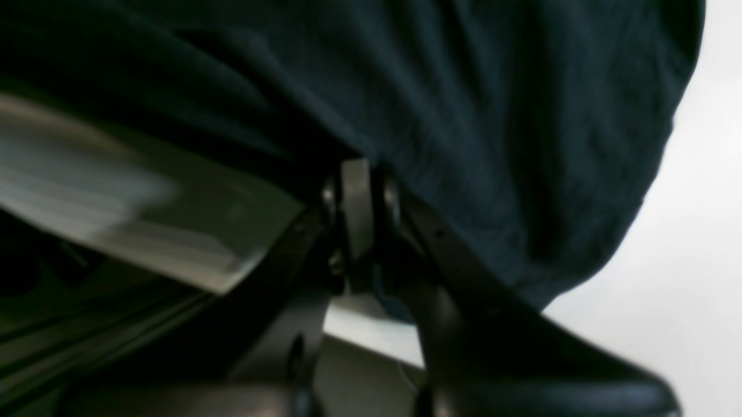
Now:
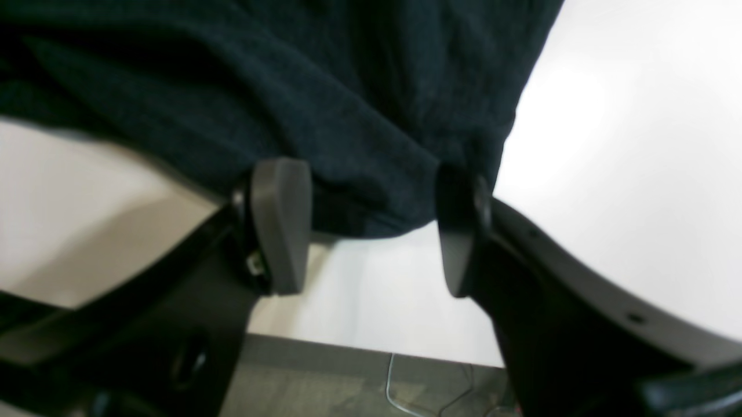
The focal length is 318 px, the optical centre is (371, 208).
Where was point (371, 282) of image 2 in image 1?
hidden
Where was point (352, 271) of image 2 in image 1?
hidden
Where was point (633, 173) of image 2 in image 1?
[725, 252]
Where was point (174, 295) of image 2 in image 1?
on the gripper
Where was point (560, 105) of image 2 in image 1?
[661, 184]
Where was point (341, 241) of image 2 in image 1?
hidden
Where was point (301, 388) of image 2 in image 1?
out of view
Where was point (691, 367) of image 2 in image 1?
on the gripper
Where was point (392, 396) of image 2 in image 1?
out of view
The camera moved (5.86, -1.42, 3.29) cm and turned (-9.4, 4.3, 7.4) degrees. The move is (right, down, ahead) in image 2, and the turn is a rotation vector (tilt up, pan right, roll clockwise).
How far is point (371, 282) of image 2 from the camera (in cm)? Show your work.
In image 1: hidden, so can't triangulate
Depth by eye ≈ 16.3 cm
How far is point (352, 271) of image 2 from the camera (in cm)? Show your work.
In image 1: hidden, so can't triangulate
Depth by eye ≈ 16.0 cm
